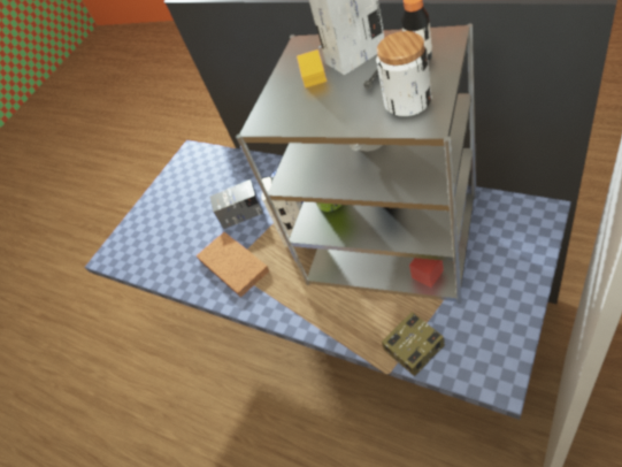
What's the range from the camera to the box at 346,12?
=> 34.3 inches
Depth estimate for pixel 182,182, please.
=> 64.3 inches
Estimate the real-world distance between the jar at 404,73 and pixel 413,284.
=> 21.8 inches
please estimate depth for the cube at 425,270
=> 44.6 inches
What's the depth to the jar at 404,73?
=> 30.1 inches
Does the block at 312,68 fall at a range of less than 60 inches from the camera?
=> Yes
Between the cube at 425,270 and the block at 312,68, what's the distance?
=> 19.4 inches
